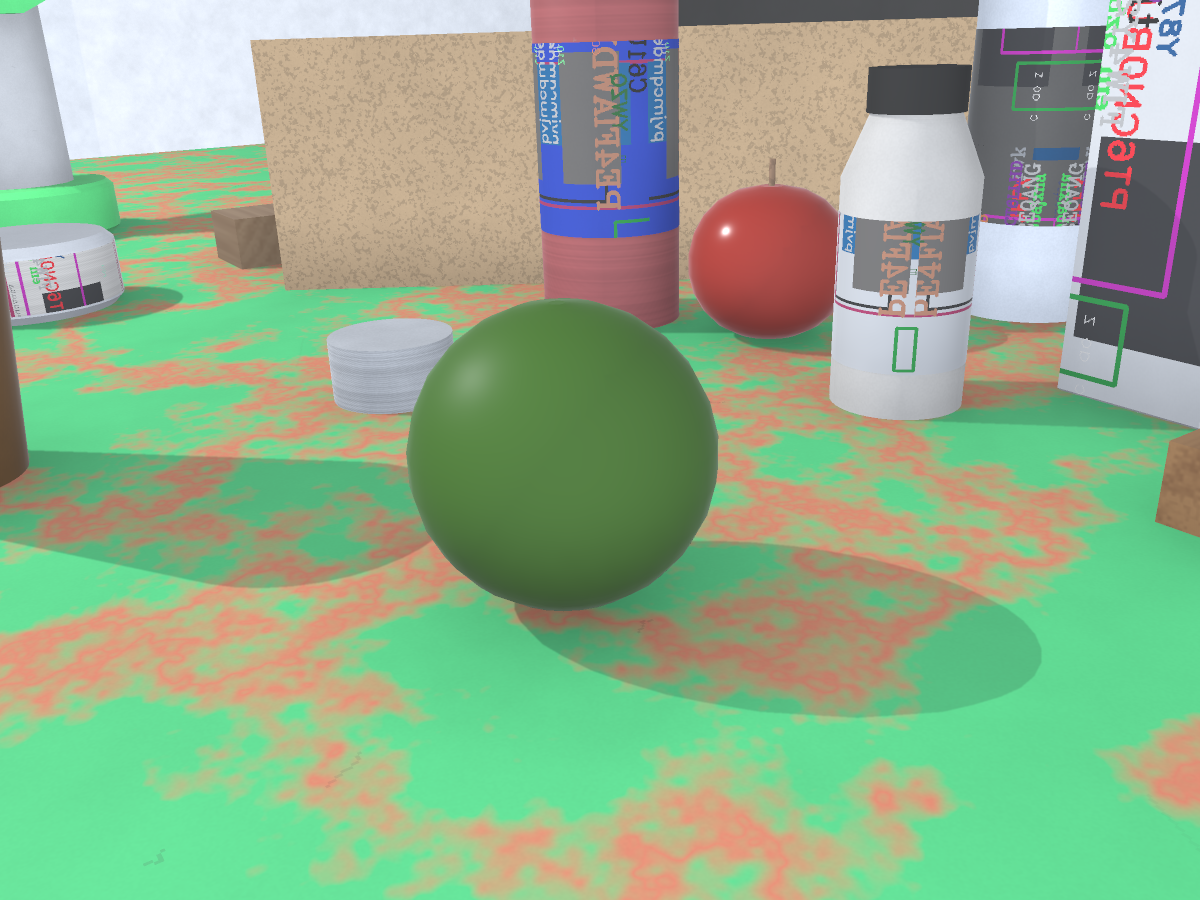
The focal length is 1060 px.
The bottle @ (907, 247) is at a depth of 0.318 m.
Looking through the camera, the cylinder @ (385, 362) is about 0.352 m away.
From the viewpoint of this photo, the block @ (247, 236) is 0.593 m away.
